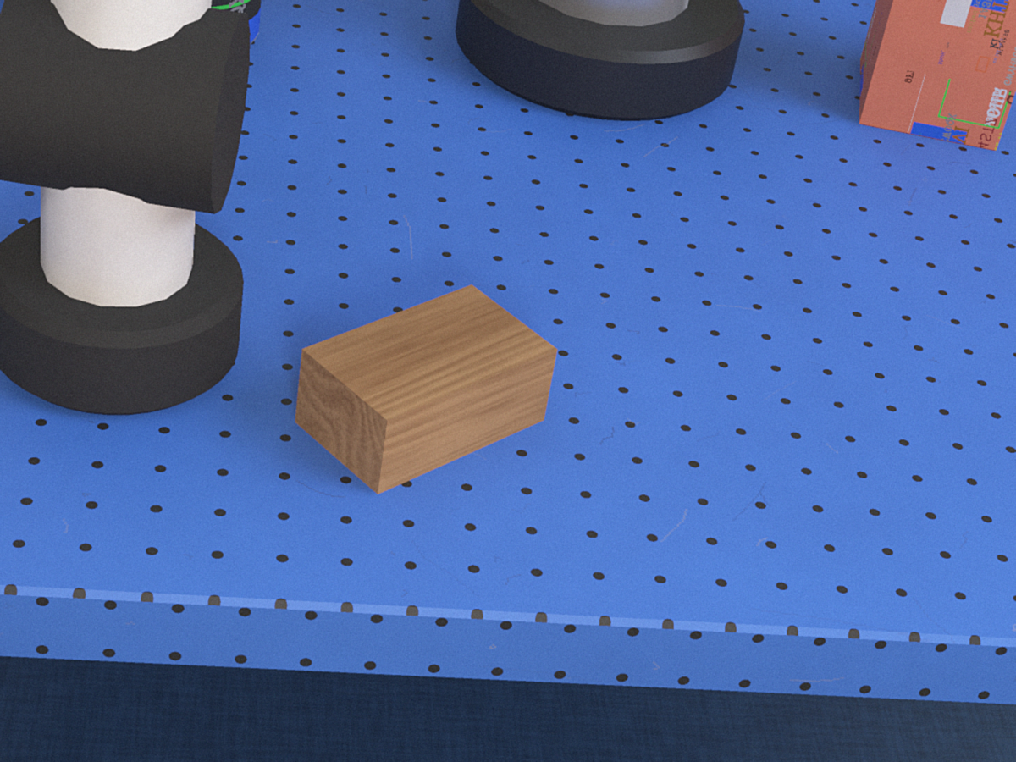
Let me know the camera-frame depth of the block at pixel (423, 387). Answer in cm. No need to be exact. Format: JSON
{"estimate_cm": 67}
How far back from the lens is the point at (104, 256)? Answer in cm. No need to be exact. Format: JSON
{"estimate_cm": 66}
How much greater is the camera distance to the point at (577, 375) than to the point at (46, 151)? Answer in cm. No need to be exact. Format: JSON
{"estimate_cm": 11}
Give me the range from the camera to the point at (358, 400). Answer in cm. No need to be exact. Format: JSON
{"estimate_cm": 66}
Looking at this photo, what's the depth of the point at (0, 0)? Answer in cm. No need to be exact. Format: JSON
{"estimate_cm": 91}
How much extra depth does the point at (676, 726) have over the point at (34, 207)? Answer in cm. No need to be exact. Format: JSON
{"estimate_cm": 70}
